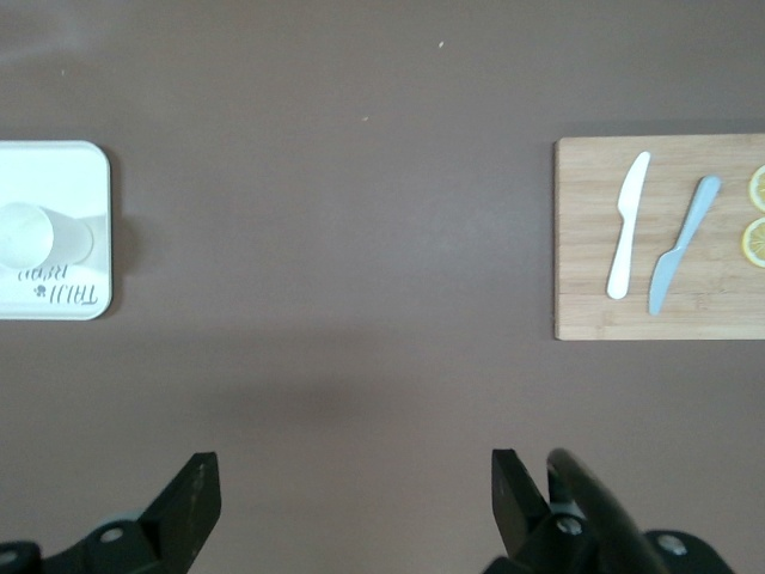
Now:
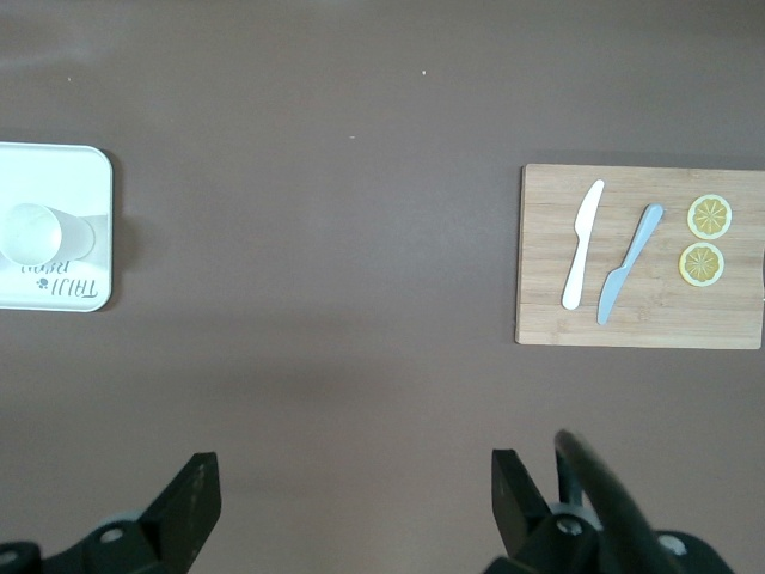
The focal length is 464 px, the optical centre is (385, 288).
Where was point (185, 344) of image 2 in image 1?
[192, 352]
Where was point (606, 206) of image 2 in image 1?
[653, 181]
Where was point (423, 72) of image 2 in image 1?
[441, 44]
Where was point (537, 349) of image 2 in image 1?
[580, 346]
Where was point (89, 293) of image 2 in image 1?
[88, 299]
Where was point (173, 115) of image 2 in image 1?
[172, 104]
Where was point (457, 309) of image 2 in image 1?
[488, 303]
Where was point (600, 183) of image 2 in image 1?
[645, 156]
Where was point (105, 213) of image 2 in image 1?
[104, 213]
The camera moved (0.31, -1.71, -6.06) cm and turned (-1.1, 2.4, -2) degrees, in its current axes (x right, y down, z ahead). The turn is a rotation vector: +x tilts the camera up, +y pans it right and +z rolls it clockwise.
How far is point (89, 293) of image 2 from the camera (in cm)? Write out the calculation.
Same point in image 1: (88, 299)
Lens distortion: small
Corrected for the turn = (88, 299) rotated by (1.1, -2.4, 2) degrees = (60, 279)
Parallax in x = 60 - 89 = -29 px
Pixels from centre = 60 - 385 = -325 px
Depth = (focal length · move right - pixels from centre · move ahead) / parallax = (464 · 0.31 - (-325) · (-6.06)) / (-29) = (143.84 - 1969.5) / (-29) = -1825.66 / (-29) = 63.0 cm
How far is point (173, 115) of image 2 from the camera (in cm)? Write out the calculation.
Same point in image 1: (172, 104)
Lens distortion: small
Corrected for the turn = (172, 104) rotated by (1.1, -2.4, 2) degrees = (153, 82)
Parallax in y = 82 - 115 = -33 px
Pixels from centre = 82 - 288 = -206 px
Depth = (focal length · move down - pixels from centre · move ahead) / parallax = (464 · (-1.71) - (-206) · (-6.06)) / (-33) = (-793.44 - 1248.36) / (-33) = -2041.8 / (-33) = 61.9 cm
